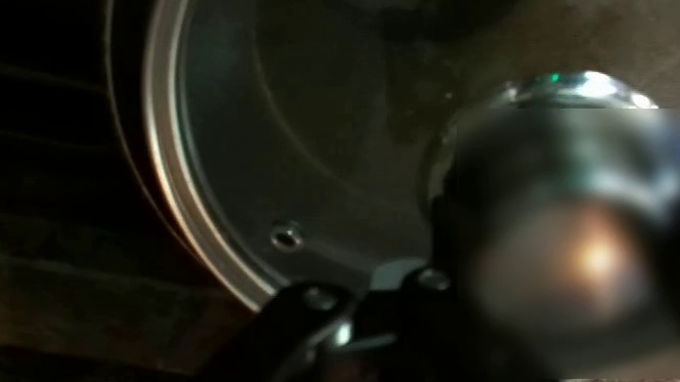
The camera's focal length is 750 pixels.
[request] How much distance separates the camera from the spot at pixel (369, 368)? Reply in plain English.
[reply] The depth is 11.8 cm.
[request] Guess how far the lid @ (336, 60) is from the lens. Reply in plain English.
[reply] About 17.5 cm from the camera.
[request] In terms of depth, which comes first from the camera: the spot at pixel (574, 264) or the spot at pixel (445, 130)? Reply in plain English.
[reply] The spot at pixel (574, 264) sits closer.
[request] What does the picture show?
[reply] A dim, close-up view of a round glass lid with a metal rim and a small vent hole, with dark gripper parts at the bottom and a shiny rounded object on the right, partly blurred.
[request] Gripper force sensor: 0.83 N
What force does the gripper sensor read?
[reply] The gripper force sensor reads 0.83 N.
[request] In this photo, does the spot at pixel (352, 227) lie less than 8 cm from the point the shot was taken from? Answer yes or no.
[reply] no
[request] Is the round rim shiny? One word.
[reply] Yes
